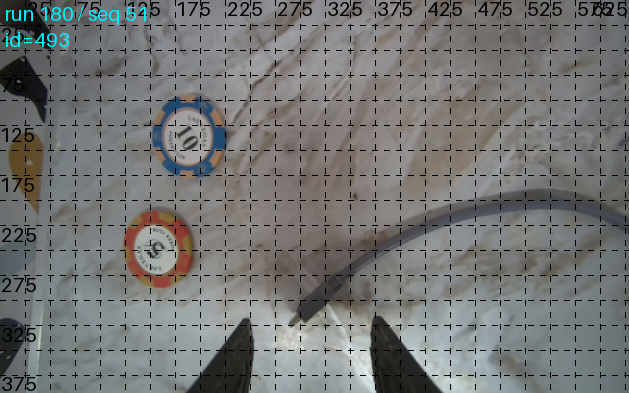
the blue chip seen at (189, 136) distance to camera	11.8 centimetres.
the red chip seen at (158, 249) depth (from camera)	12.3 centimetres.
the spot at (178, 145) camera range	11.9 centimetres.
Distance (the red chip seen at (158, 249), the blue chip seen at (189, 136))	6.1 centimetres.
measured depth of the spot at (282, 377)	12.0 centimetres.
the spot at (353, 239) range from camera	11.3 centimetres.
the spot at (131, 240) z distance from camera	12.4 centimetres.
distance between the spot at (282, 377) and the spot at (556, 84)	19.1 centimetres.
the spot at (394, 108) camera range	10.8 centimetres.
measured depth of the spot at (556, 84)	10.1 centimetres.
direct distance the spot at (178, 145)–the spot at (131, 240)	5.8 centimetres.
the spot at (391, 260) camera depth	11.2 centimetres.
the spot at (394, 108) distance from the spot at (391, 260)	7.1 centimetres.
